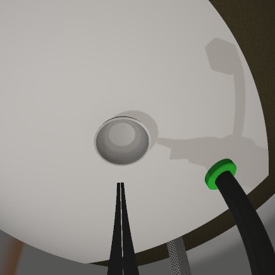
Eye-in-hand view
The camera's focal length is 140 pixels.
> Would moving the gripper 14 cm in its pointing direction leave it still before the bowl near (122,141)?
no
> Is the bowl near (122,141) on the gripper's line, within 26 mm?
yes
